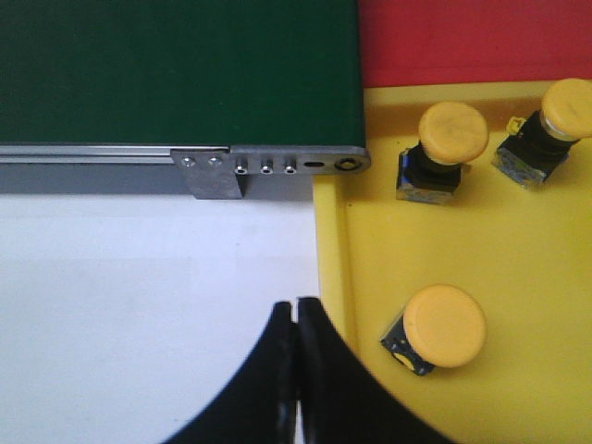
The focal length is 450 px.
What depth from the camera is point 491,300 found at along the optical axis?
11.51 inches

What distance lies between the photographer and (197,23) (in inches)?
11.24

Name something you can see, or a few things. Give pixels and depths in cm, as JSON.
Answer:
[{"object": "yellow plastic tray", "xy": [518, 250], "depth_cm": 30.4}]

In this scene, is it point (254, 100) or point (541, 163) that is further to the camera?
point (541, 163)

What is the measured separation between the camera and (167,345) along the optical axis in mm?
287

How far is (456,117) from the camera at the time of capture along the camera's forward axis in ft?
0.826

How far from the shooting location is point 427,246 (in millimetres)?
305

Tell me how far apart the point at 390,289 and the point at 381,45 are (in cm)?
19.2

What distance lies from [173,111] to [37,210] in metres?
0.136

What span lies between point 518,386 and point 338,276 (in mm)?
127

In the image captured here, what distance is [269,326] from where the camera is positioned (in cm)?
9.8

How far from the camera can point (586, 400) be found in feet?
0.890

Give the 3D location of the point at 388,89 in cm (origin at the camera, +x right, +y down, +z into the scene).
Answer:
(6.6, -8.4, 31.5)

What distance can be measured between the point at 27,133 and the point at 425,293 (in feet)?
0.764

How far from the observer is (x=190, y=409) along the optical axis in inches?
10.79

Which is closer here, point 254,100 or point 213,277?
point 254,100

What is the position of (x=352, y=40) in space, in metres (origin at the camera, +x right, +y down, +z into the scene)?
(0.037, -0.105, 0.281)

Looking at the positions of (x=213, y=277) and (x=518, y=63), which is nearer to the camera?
(x=213, y=277)
